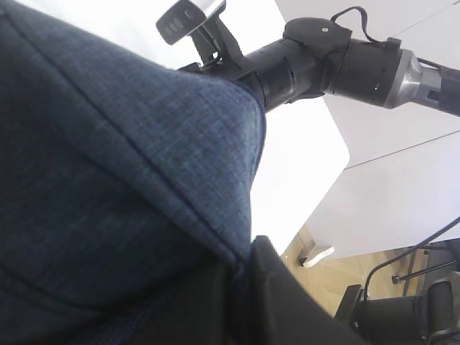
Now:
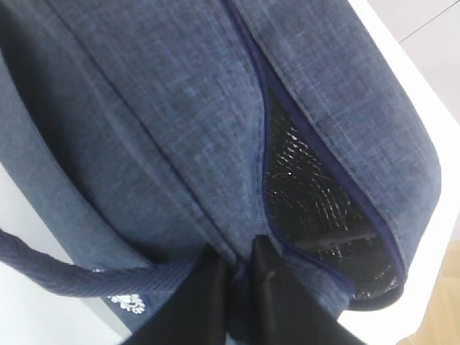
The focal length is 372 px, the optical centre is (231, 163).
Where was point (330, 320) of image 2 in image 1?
on the gripper
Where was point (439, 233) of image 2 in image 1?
[310, 202]
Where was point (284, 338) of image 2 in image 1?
on the gripper
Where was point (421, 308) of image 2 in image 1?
[286, 245]
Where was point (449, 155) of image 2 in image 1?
[329, 155]
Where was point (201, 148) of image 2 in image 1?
moved
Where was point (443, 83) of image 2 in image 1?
[344, 118]
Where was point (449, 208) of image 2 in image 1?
[321, 189]
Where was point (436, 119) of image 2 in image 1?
[325, 128]
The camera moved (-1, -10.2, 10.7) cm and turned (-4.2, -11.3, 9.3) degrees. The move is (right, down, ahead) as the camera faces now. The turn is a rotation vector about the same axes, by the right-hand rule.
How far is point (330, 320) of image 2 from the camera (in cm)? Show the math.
Match in image 1: it moves with the camera, so can't triangulate
Depth ≈ 7.3 cm
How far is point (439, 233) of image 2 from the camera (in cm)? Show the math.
Match in image 1: (310, 202)
Lens distortion: small
Corrected for the turn = (310, 202) rotated by (4.2, 11.3, -9.3) degrees = (394, 156)
Shift in y = 156 − 233 = -77 px
Pixels from centre = 156 − 163 = -7 px
Depth = (focal length × move down − pixels from centre × move ahead) ÷ shift = (372 × (-10.2) − (-7) × 10.7) ÷ (-77) = (-3794.4 − (-74.9)) ÷ (-77) = -3719.5 ÷ (-77) = 48.3 cm
